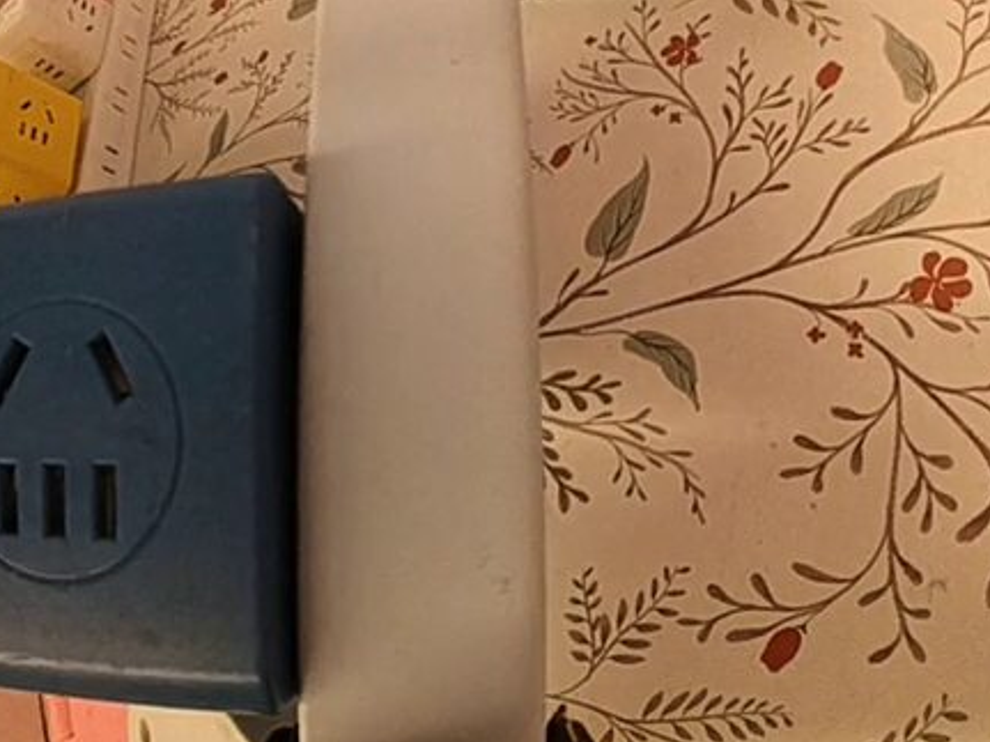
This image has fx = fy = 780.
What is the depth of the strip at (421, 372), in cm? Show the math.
Actual span ≈ 2.5 cm
Endpoints: (302, 372), (538, 372)
Span in the image = 538 - 302 = 236 px
Distance from the camera = focal length · actual span / span in the image = 780 · 2.5 / 236 = 8.3 cm
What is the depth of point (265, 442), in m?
0.08
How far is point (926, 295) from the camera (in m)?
0.16
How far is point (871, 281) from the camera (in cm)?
16.8
